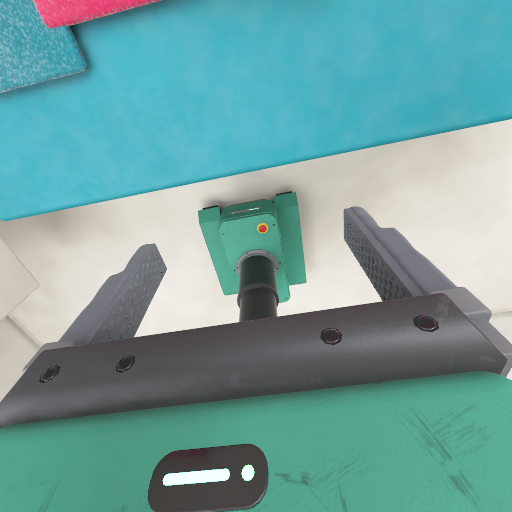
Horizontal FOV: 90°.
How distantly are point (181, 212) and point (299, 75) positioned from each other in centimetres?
99.8

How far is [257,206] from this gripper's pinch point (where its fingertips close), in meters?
0.98

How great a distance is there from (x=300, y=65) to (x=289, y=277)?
1052 millimetres

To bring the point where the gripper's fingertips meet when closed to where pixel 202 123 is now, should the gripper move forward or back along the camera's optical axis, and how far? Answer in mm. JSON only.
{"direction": "forward", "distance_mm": 277}

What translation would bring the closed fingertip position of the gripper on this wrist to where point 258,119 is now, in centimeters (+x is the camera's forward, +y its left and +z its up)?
(27.5, -0.8, 22.1)

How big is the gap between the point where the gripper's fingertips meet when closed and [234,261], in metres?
1.02

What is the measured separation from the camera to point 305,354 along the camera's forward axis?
0.182 feet

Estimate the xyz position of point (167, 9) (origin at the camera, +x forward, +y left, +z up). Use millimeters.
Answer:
(353, 123, 343)

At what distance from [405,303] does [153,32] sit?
0.49 m

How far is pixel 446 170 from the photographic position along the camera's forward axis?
1184 millimetres

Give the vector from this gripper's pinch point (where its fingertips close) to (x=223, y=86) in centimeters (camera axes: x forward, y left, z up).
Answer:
(24.9, 4.7, 25.9)

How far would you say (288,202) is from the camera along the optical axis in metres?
1.14

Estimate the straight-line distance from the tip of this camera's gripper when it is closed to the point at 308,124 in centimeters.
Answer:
36.5

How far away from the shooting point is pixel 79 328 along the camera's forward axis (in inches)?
3.83

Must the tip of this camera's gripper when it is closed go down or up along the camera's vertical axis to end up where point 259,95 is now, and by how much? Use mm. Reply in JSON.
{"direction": "up", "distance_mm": 249}

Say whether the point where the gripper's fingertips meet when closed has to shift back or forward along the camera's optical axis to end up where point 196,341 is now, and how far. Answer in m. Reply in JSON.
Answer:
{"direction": "back", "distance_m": 0.088}

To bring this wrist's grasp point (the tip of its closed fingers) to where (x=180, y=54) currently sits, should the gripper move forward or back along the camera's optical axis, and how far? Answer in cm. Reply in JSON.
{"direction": "forward", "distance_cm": 22.7}

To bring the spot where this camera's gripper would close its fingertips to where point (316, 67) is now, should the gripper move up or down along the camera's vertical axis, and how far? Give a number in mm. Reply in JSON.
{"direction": "up", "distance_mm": 280}

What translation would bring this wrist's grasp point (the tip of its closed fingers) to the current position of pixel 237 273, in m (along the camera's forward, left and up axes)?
(1.040, 0.083, -0.091)

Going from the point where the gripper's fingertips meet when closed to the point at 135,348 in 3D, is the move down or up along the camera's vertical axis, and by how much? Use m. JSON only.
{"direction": "down", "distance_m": 0.033}
